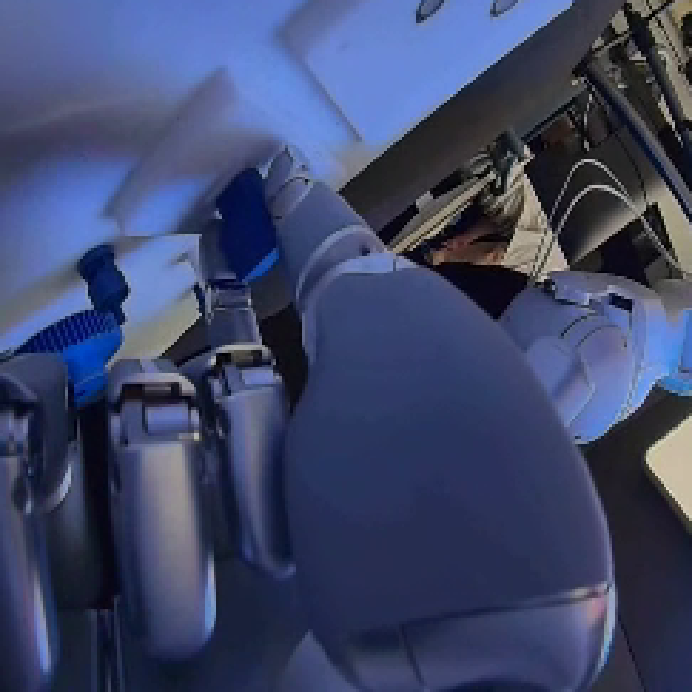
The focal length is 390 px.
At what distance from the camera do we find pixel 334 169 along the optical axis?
0.615 feet

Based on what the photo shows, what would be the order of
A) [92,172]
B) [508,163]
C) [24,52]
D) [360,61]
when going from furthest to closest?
[508,163] → [360,61] → [92,172] → [24,52]

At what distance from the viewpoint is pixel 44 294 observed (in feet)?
0.344

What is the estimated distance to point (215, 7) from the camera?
64 mm

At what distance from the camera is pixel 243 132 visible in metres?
0.102

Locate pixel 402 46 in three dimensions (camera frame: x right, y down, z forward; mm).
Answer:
(21, -82, 116)

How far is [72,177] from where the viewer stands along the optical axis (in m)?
0.075

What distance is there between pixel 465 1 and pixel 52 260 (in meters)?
0.152

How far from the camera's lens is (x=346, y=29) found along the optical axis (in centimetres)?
8.8

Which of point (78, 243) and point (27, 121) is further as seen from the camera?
point (78, 243)

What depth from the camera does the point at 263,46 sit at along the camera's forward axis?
3.35 inches

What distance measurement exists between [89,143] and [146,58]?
22 millimetres

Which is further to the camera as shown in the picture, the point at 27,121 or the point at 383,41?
the point at 383,41

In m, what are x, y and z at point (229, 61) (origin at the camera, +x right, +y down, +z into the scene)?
(-0.028, -0.057, 0.082)

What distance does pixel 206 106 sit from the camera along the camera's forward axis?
86 mm

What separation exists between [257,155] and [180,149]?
34mm

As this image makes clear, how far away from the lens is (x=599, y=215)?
1169 millimetres

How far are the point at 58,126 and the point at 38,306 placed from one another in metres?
0.074

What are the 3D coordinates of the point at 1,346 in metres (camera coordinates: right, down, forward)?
(-0.128, 0.002, 0.107)

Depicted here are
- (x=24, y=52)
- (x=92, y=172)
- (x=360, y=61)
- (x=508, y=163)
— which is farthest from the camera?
(x=508, y=163)

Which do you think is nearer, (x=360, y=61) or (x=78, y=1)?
(x=78, y=1)
